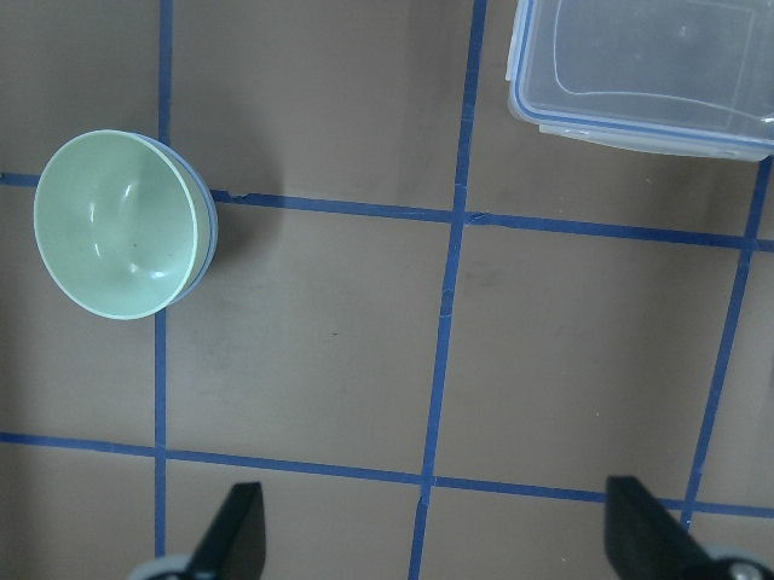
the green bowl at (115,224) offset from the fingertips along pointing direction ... 12.6 in
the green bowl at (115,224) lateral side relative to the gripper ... Left
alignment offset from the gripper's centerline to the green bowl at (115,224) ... Left by 9.6 in; up by 3.3 in
